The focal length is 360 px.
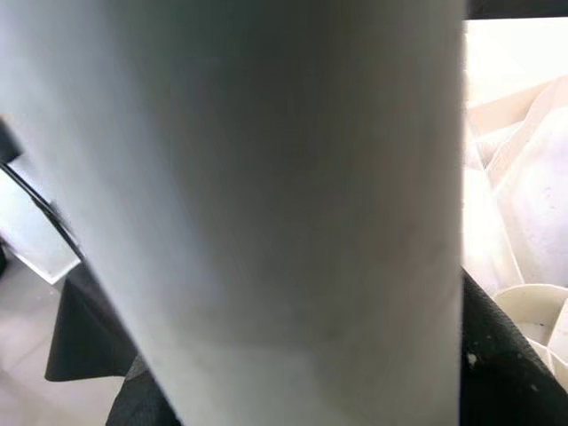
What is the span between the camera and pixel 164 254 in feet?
0.184

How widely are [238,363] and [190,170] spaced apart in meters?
0.034

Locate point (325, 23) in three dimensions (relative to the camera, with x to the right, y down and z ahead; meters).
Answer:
(0.005, -0.022, 0.043)

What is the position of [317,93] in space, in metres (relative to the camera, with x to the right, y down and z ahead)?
(0.004, -0.015, 0.046)

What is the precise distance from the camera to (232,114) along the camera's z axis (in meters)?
0.046

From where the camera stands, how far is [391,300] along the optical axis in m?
0.057

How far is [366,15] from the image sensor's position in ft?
0.143

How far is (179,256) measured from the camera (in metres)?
0.055

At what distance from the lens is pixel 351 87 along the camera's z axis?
0.154ft

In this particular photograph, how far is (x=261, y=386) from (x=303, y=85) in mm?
49

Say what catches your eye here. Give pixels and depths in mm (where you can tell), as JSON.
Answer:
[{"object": "tube", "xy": [265, 194], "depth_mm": 50}, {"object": "round socket", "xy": [532, 311]}]

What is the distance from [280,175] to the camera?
4.9 centimetres

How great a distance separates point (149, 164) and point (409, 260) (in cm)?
4.2

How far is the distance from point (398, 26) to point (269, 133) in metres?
0.021

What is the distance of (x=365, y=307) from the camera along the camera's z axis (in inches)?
2.21
